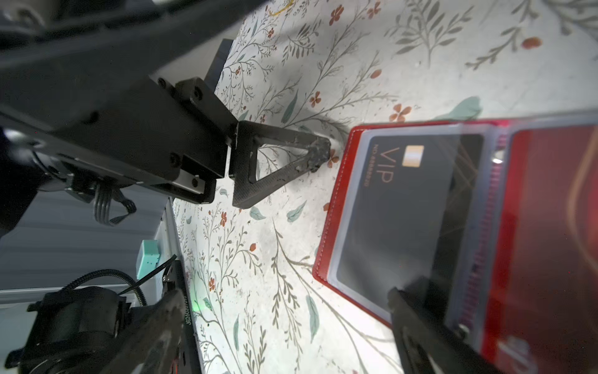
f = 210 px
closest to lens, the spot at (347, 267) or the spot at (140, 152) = the spot at (140, 152)
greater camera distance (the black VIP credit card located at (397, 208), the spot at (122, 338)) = the black VIP credit card located at (397, 208)
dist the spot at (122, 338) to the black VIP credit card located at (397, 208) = 120 mm
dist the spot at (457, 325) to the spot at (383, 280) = 30 mm
